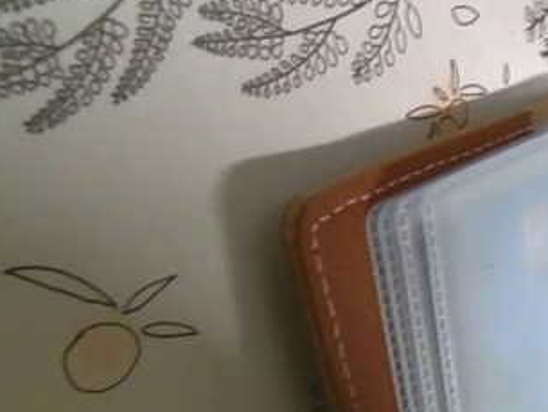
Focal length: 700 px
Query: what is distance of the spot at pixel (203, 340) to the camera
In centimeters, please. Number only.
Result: 9
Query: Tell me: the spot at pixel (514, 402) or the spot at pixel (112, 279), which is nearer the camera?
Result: spot at pixel (112, 279)
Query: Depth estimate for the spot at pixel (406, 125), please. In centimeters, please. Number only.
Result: 11
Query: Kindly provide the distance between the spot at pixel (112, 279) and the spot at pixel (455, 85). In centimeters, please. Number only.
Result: 6
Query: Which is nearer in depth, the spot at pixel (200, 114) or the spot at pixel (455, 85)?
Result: spot at pixel (200, 114)
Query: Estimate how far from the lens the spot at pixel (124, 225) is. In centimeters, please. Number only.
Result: 8
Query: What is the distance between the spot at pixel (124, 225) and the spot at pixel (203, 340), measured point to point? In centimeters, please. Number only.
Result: 2
